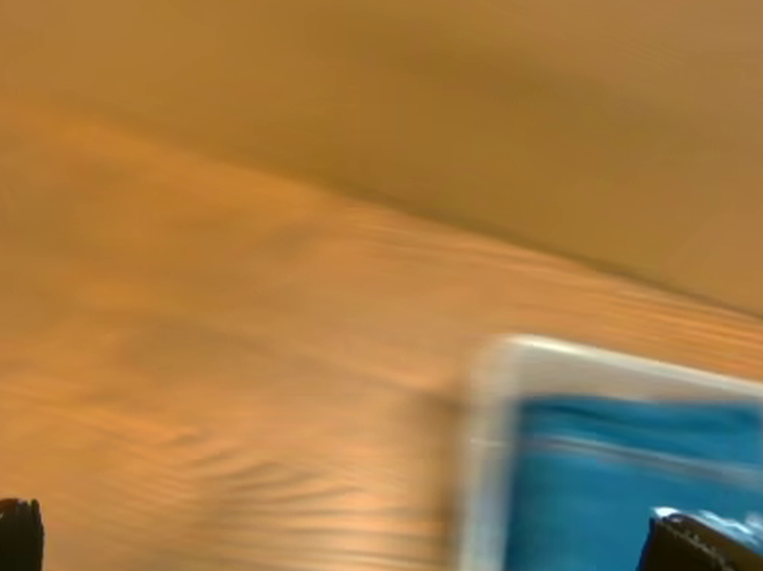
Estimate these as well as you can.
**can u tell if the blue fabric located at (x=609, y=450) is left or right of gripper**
The blue fabric? right.

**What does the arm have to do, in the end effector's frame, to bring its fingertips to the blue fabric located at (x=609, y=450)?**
It's 17.3 cm to the right, 19.5 cm down and 26.7 cm forward.

